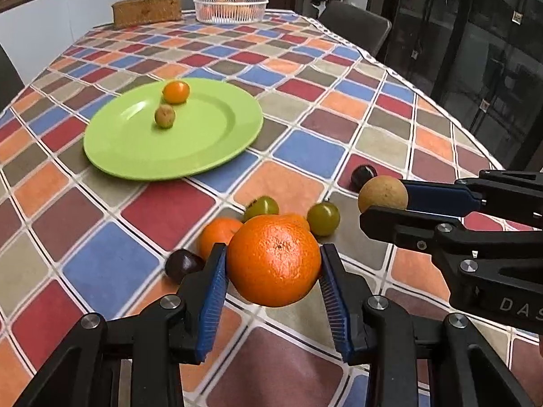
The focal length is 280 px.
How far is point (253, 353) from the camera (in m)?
0.153
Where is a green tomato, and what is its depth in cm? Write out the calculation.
Position in the image: (322, 216)
Endpoints: (318, 203), (330, 235)
Span in pixels = sqrt((330 - 318)^2 + (235 - 203)^2) = 34 px
Real span: about 2.8 cm
Distance = focal length * real span / span in pixels = 280 * 2.8 / 34 = 23.1 cm
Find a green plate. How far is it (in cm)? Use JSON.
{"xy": [220, 117], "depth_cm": 33.7}
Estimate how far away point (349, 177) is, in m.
0.287
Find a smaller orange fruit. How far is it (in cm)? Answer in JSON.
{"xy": [175, 93], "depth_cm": 34.2}
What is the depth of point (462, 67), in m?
1.124
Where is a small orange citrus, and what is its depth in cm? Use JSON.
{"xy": [272, 257], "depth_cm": 10.3}
